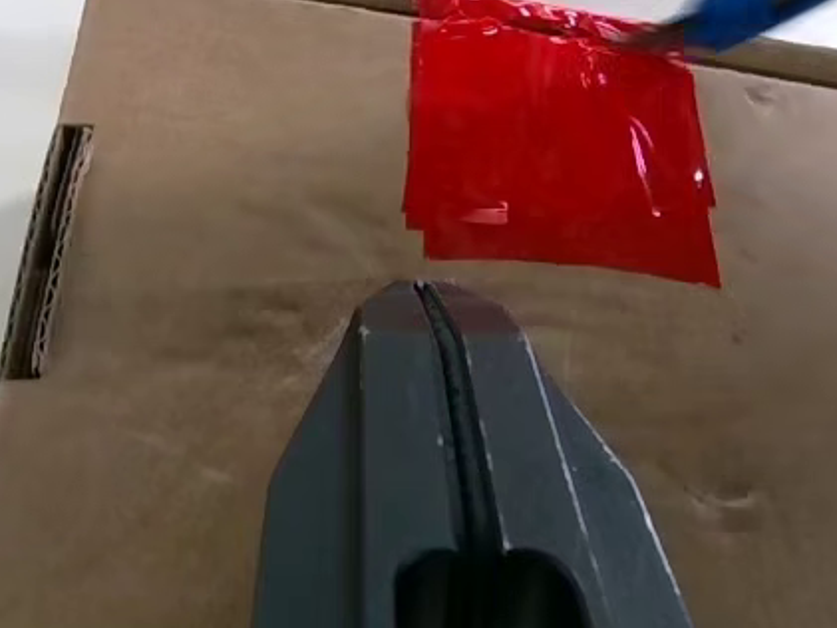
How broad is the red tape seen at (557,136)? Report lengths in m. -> 0.048 m
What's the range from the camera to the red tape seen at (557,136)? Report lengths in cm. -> 12.2 cm
